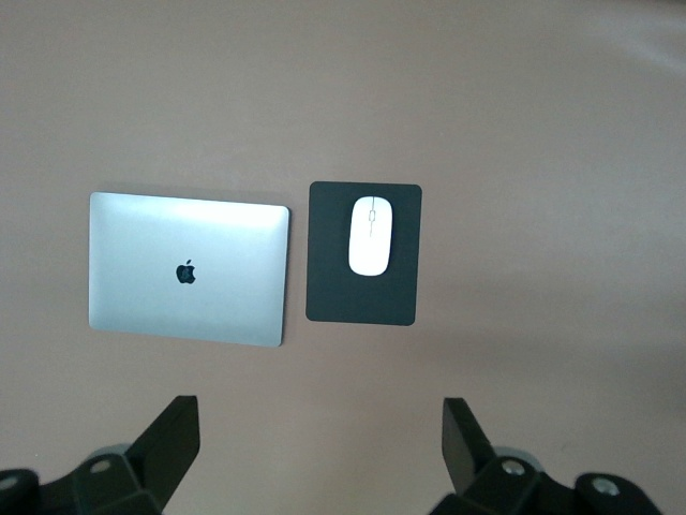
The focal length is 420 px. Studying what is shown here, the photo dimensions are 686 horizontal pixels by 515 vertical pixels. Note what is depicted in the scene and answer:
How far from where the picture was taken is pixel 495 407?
63.2 centimetres

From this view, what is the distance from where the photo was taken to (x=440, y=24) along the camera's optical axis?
1.905 feet

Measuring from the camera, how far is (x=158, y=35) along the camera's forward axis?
1.971ft

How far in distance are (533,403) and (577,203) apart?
0.306 meters

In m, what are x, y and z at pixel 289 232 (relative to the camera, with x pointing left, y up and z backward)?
(0.084, 0.044, -0.620)

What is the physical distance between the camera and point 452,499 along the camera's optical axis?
87mm

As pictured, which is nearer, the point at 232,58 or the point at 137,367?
the point at 232,58

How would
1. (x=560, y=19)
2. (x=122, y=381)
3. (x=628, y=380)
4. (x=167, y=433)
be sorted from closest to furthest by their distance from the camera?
(x=167, y=433), (x=560, y=19), (x=628, y=380), (x=122, y=381)

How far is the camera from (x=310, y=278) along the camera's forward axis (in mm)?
625

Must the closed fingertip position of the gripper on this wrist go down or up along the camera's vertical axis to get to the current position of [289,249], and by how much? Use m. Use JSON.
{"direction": "up", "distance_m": 0.081}

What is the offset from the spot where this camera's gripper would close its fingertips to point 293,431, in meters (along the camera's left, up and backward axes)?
(0.073, -0.205, -0.488)

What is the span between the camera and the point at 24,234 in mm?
641

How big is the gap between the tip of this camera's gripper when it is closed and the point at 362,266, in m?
0.452

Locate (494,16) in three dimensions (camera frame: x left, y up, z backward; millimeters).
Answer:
(-208, 343, -576)

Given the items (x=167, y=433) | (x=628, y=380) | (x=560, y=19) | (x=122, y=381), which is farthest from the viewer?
(x=122, y=381)

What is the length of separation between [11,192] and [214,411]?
0.462 metres

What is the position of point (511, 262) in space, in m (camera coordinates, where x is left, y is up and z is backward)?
(-0.243, 0.000, -0.609)

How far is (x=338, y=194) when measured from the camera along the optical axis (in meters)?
0.610

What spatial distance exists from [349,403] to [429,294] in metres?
0.209

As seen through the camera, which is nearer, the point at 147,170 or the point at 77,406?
the point at 147,170

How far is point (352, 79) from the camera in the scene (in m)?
0.594

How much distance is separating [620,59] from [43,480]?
109.4cm

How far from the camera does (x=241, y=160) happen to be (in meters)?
0.613

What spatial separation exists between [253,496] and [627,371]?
61.2 cm

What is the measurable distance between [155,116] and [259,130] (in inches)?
6.22

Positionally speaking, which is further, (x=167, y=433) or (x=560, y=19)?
(x=560, y=19)

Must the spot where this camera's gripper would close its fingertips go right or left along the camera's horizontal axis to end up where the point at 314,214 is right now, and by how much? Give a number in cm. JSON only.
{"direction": "left", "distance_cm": 3.7}
